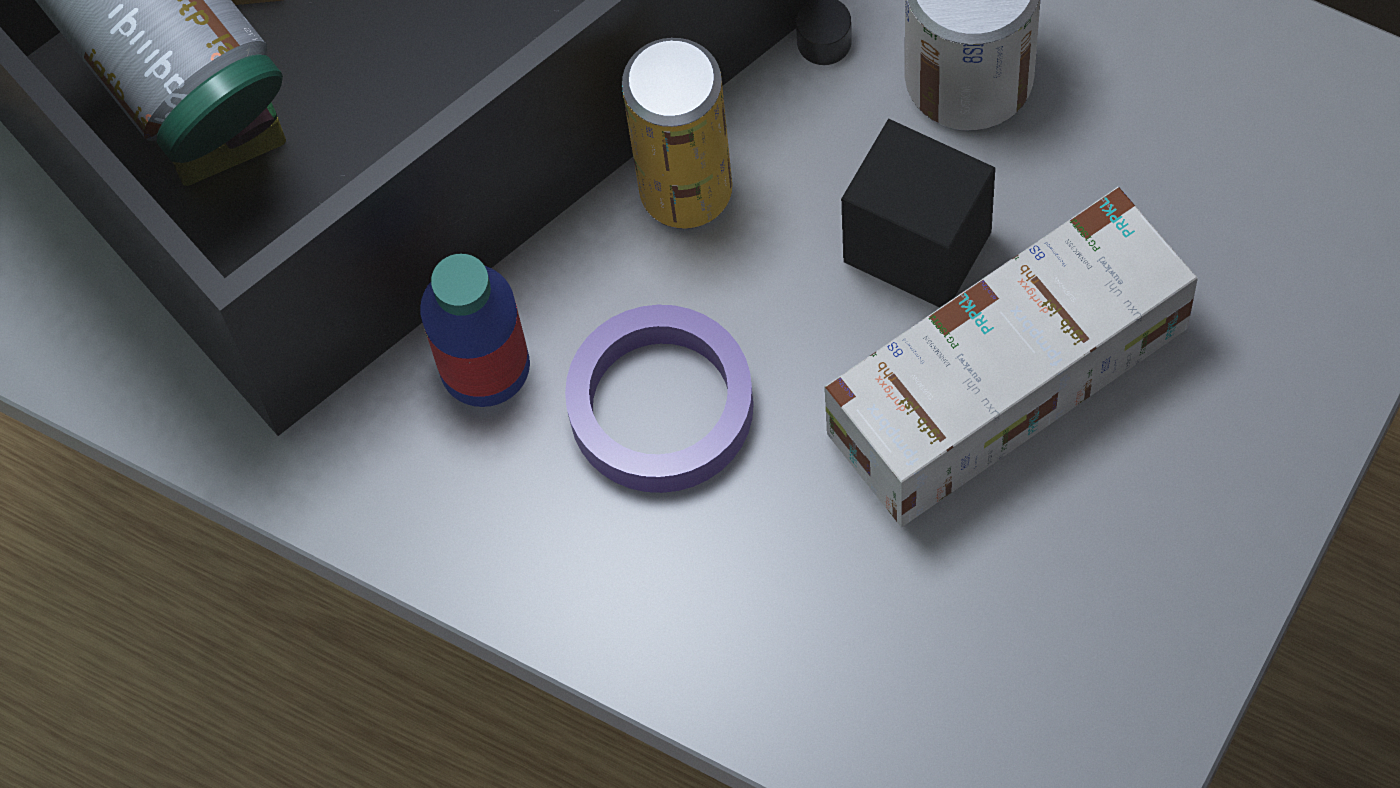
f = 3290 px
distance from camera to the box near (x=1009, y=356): 6 feet.
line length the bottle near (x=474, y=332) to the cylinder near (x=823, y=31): 1 foot.
